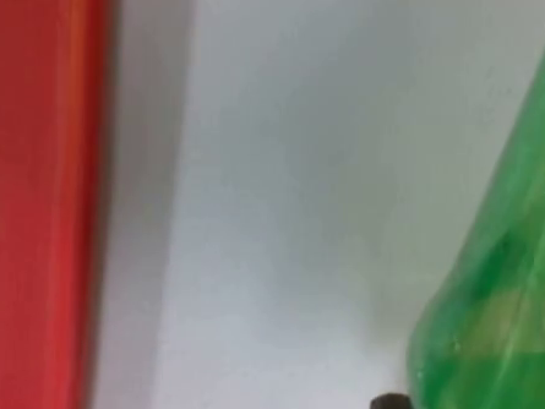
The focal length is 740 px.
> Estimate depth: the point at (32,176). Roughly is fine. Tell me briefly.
About 14cm from the camera.
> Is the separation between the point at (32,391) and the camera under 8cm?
no
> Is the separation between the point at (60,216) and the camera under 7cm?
no
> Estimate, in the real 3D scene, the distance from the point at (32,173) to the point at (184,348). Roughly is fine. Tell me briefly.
Just about 5cm.
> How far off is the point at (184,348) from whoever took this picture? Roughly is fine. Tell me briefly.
Close to 15cm.
